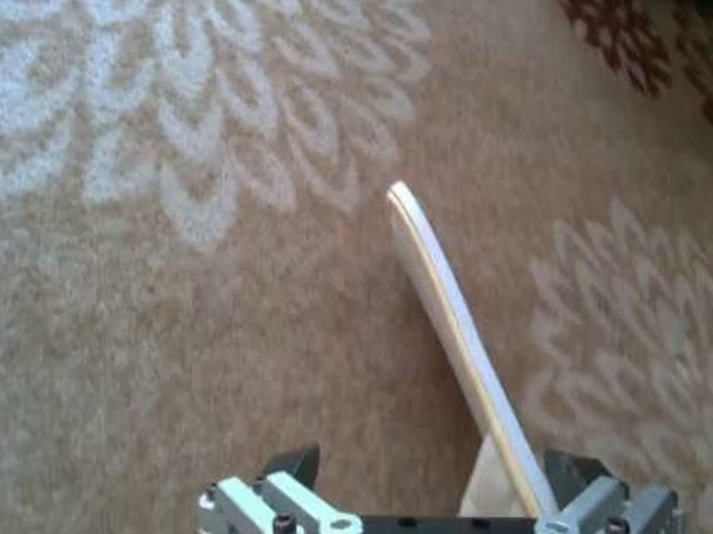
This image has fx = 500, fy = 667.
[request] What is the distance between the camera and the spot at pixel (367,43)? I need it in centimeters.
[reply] about 41.8cm
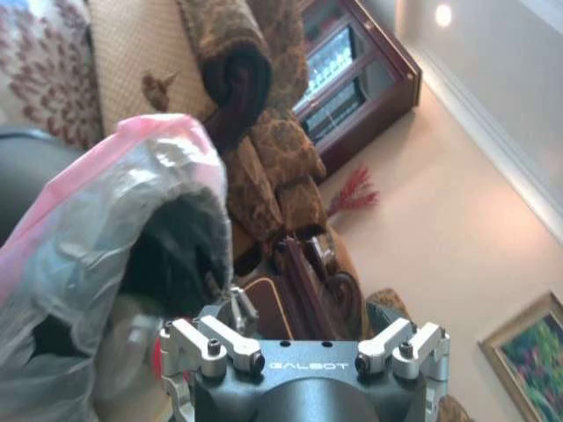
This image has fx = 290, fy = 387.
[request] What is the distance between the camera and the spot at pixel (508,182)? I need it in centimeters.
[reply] about 233.0cm
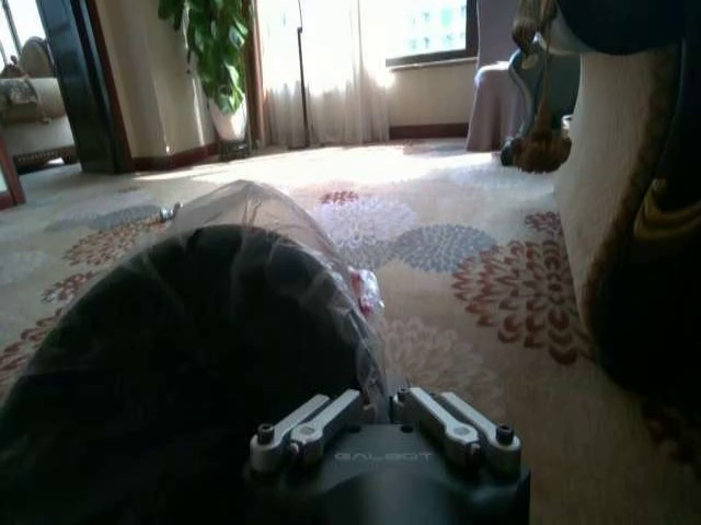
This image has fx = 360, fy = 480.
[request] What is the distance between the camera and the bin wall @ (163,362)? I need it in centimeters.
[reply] about 20.3cm
